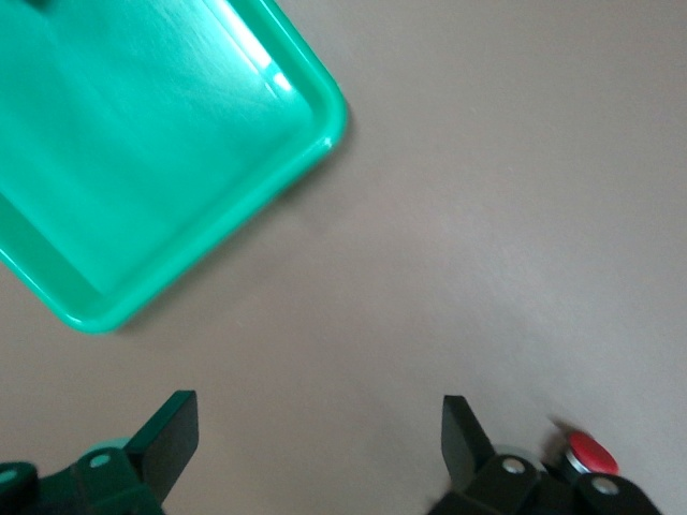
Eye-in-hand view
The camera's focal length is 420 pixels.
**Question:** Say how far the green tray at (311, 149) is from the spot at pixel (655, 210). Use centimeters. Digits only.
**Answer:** 24.6

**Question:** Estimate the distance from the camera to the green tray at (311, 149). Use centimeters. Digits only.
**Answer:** 25.9

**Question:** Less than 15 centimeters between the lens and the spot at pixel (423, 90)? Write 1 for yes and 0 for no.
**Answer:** 0

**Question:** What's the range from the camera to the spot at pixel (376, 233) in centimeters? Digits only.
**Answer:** 30.0

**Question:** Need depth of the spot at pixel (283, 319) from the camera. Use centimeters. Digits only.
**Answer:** 31.9

